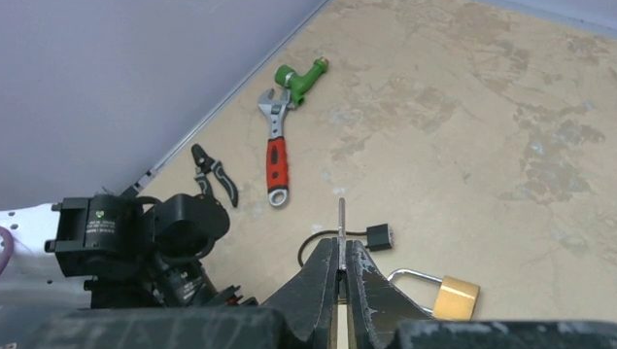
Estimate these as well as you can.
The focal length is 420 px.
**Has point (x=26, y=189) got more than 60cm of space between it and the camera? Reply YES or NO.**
YES

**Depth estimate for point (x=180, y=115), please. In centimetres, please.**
roughly 86.9cm

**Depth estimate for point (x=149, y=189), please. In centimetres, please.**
roughly 80.2cm

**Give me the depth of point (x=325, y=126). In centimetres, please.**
roughly 73.1cm

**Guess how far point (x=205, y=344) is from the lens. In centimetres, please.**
roughly 3.2cm

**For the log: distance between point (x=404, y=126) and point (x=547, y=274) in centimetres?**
roughly 30.5cm

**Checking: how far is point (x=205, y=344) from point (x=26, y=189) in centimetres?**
roughly 84.2cm

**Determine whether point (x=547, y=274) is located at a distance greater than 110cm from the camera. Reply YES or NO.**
NO

